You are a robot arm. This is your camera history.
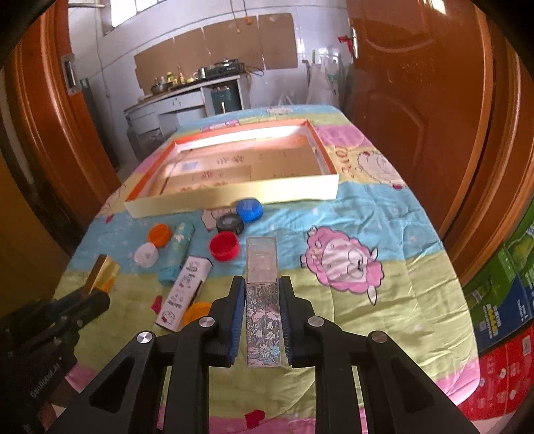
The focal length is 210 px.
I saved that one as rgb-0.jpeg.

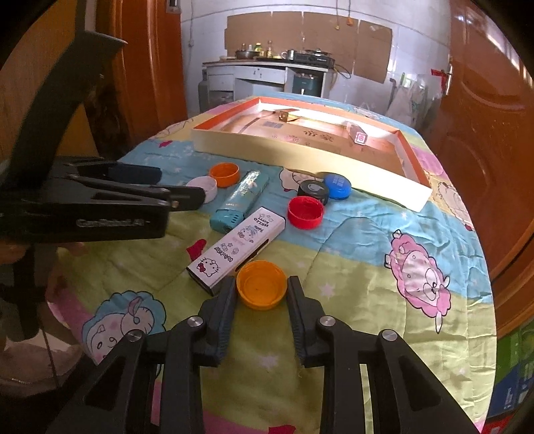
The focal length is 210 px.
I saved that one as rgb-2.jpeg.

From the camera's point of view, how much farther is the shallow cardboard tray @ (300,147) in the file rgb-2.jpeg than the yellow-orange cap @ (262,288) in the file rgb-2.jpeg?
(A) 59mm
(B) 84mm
B
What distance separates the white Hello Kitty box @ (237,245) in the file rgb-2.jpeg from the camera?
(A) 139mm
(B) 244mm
A
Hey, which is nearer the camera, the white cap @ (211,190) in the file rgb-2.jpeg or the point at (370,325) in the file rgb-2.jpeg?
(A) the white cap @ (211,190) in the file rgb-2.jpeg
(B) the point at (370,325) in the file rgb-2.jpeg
B
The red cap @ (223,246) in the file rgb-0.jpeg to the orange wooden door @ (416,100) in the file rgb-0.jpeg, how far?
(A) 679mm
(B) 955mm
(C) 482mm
A
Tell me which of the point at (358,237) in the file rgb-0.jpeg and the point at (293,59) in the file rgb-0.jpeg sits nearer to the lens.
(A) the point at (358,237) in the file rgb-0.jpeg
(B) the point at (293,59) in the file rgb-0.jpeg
A
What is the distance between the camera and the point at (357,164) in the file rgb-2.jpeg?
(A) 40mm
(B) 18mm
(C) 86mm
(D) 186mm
D
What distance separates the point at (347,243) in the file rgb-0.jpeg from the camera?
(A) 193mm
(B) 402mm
A
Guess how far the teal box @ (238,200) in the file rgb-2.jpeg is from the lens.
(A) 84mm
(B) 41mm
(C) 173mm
C
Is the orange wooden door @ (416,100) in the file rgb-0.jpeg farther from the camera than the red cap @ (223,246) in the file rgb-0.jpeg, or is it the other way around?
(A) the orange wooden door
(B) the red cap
A
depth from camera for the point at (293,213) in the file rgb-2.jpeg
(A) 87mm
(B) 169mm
B
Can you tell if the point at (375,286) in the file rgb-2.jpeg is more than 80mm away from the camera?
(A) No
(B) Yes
B
